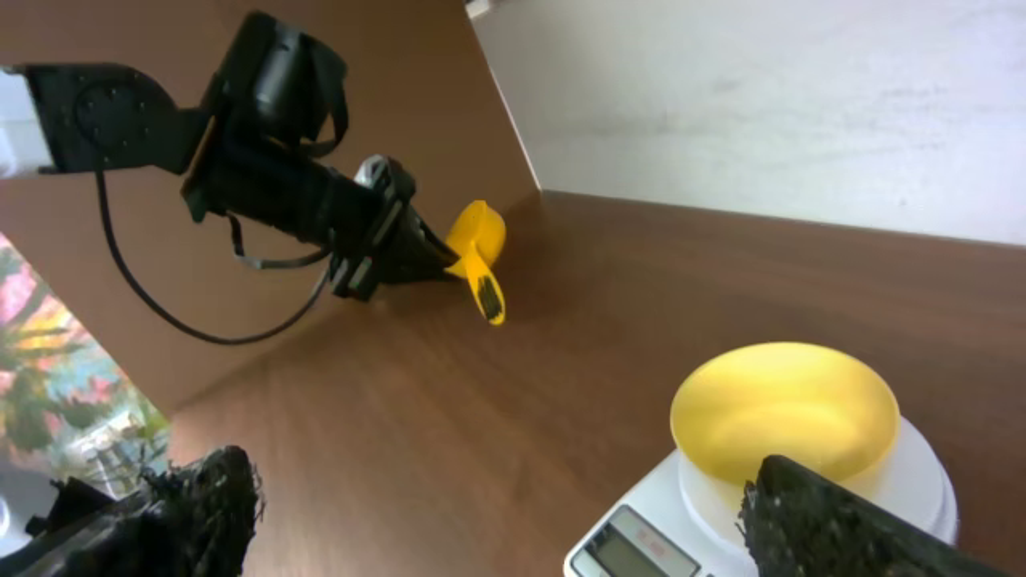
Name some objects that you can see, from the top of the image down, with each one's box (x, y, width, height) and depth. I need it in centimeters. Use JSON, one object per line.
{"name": "yellow bowl", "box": [670, 343, 229, 141], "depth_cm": 32.8}
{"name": "white kitchen scale", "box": [563, 418, 396, 159], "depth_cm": 33.2}

